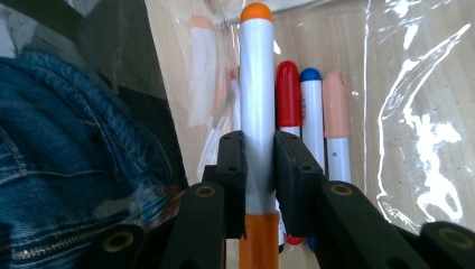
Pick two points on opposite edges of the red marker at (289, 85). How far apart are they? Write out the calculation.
Actual span ≈ 4.6 cm
Edge pixels: (289, 61), (289, 127)
Span in the image = 127 - 61 = 66 px
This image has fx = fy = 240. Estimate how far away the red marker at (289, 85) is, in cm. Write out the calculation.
Depth = focal length * actual span / span in the image = 240 * 4.6 / 66 = 16.7 cm
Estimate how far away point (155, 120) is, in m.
0.27
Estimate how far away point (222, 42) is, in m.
0.19
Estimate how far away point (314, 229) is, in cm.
8.1
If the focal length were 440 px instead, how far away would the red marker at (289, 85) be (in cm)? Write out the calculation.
Depth = focal length * actual span / span in the image = 440 * 4.6 / 66 = 30.7 cm
